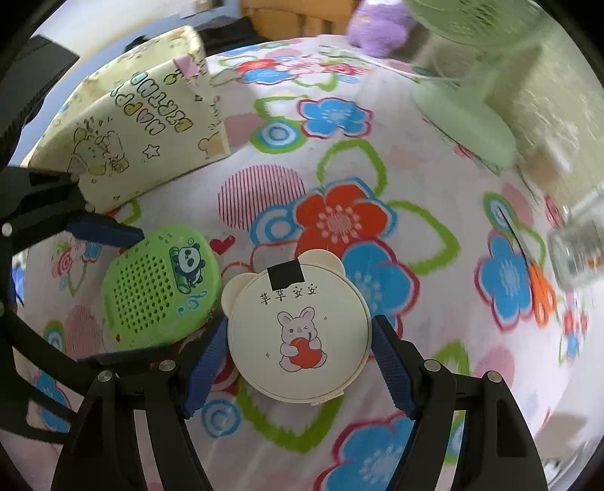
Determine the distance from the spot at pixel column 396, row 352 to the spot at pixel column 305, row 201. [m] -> 0.113 meters.
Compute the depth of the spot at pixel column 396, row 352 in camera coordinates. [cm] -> 8.1 centimeters.
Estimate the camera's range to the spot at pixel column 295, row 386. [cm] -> 10.0 centimeters.
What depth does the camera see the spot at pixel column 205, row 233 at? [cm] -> 14.9 centimeters.
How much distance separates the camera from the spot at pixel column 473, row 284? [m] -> 0.135 meters.
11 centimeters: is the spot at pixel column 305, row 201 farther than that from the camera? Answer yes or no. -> Yes.
